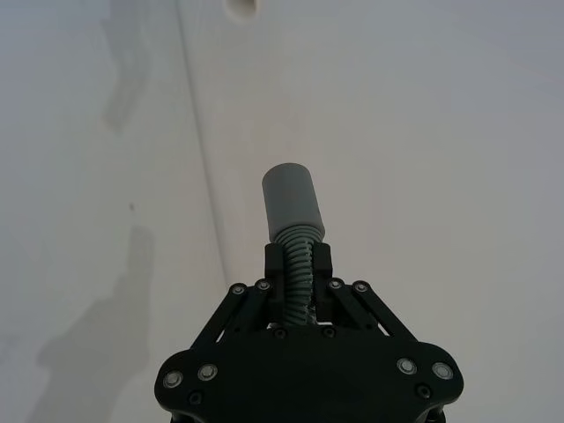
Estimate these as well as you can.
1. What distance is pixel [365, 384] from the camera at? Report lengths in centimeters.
roughly 9.5 cm
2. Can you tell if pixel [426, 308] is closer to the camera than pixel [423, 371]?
no
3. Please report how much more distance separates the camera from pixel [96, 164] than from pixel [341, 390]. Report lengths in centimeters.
roughly 23.6 cm
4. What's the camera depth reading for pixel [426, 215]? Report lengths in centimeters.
roughly 42.9 cm
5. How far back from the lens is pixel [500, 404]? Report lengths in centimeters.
roughly 39.4 cm
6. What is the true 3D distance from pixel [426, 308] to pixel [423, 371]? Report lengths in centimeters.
roughly 35.5 cm
